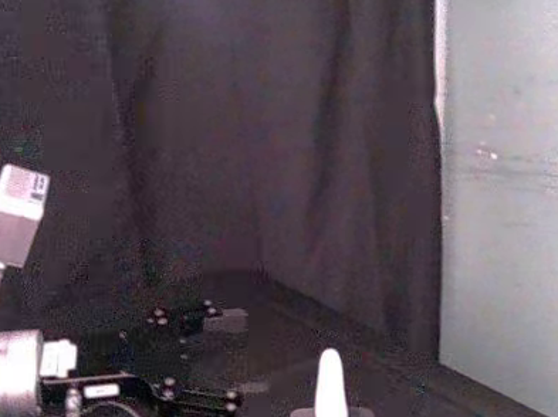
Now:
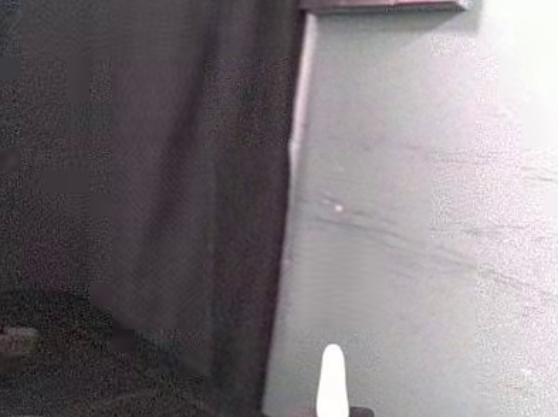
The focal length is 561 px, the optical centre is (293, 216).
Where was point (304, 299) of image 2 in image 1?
[469, 251]
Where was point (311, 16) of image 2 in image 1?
out of view
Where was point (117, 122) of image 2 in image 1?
[268, 108]
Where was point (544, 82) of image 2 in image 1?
out of view
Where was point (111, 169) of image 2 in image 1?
[269, 152]
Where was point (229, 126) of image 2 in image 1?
[371, 93]
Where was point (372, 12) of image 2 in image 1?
out of view
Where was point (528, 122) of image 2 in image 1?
out of view
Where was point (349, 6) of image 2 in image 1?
out of view
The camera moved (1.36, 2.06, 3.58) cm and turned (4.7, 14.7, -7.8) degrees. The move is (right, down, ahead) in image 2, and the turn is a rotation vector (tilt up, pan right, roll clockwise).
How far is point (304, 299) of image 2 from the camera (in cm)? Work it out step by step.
Match in image 1: (469, 251)
Lens distortion: small
Corrected for the turn = (469, 251) rotated by (-4.7, -14.7, 7.8) degrees = (312, 308)
Parallax in y = 308 - 299 = 9 px, too small to triangulate
Depth ≈ 92.3 cm
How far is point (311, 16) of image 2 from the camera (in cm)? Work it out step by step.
Match in image 1: out of view, so can't triangulate
Depth ≈ 88.4 cm
